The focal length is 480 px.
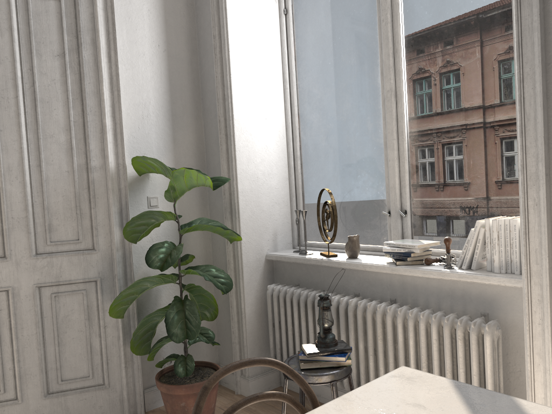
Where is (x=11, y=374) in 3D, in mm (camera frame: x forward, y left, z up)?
(2842, 1575, -971)

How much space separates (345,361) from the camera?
2.27 meters

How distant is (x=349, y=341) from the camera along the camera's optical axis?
8.86 feet

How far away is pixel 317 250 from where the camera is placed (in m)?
3.28

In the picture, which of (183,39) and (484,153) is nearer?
(484,153)

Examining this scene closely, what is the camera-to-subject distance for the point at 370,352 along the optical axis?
8.27ft

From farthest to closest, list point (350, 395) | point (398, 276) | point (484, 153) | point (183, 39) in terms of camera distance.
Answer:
point (183, 39), point (398, 276), point (484, 153), point (350, 395)

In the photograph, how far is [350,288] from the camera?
9.30 feet

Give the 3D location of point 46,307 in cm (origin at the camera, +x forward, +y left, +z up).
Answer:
(289, 139, -58)

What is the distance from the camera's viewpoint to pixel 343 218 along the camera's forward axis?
3146 mm

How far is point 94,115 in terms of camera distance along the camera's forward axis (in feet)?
9.62

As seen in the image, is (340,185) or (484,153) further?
(340,185)

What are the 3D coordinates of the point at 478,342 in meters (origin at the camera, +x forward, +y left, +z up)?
(2.11, -0.90, -0.58)

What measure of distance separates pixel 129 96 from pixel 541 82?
2331 mm

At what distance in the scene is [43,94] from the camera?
2.86 m

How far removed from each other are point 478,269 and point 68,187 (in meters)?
2.36

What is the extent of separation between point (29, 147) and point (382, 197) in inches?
83.9

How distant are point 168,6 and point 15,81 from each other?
1109 millimetres

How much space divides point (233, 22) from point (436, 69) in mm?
1362

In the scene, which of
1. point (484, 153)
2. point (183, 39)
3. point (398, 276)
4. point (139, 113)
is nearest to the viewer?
point (484, 153)

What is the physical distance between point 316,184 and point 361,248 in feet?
1.87

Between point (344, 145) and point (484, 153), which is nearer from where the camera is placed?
point (484, 153)

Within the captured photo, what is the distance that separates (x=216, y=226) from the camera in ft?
9.26
